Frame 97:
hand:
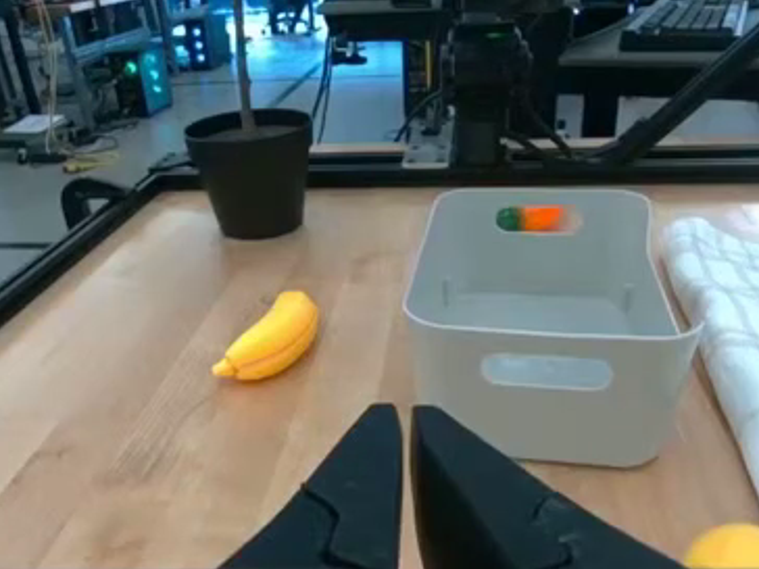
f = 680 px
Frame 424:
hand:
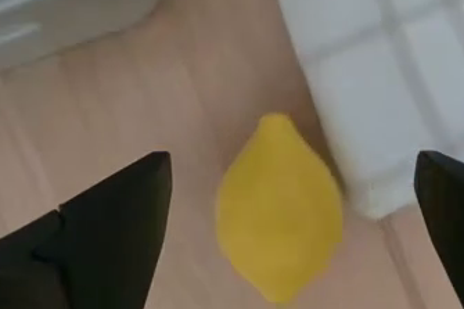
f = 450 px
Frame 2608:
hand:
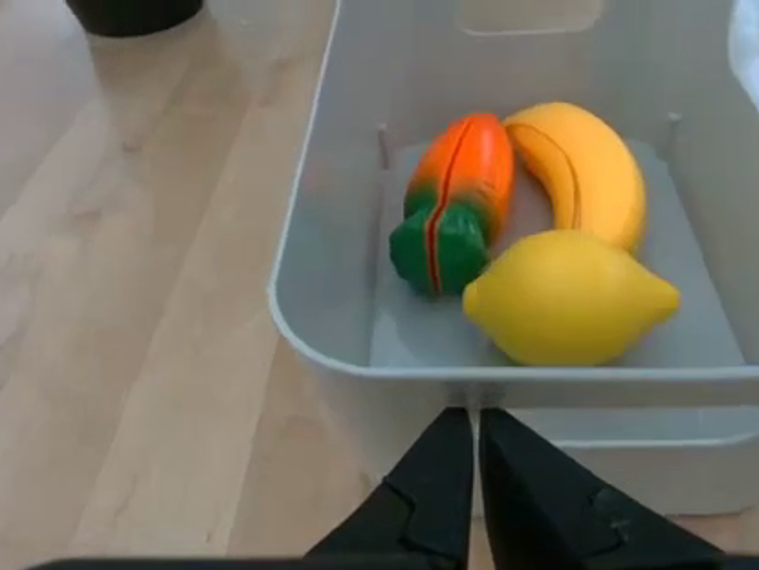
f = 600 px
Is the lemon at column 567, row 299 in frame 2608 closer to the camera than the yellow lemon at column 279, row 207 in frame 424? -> no
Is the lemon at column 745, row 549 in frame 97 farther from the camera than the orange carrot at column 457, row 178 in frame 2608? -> yes
